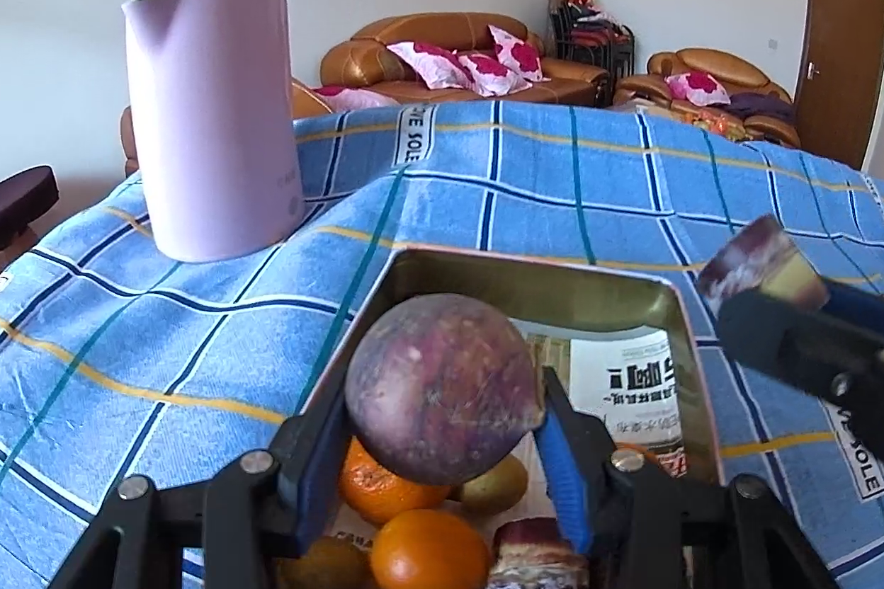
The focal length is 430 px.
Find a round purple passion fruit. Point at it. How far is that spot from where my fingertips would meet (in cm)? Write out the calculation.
Where the fingertips would meet: at (440, 381), depth ≈ 13.1 cm
Round purple passion fruit: at (444, 397), depth ≈ 9.0 cm
Ahead = object depth − fingertip depth = 9.0 − 13.1 = -4.1 cm
Right of the fingertips ≈ 0.1 cm
Down from the fingertips ≈ -0.7 cm
Distance = √(ahead² + right² + down²) = √((-4.1)² + 0.1² + (-0.7)²) = 4.2 cm
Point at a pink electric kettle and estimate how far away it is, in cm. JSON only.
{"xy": [210, 110], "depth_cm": 24.6}
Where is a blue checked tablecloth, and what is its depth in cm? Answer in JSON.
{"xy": [100, 351], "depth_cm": 19.9}
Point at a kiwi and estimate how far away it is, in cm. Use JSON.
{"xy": [324, 567], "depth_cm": 10.9}
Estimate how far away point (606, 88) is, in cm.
318.8
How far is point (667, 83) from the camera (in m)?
2.884
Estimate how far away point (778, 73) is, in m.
2.761
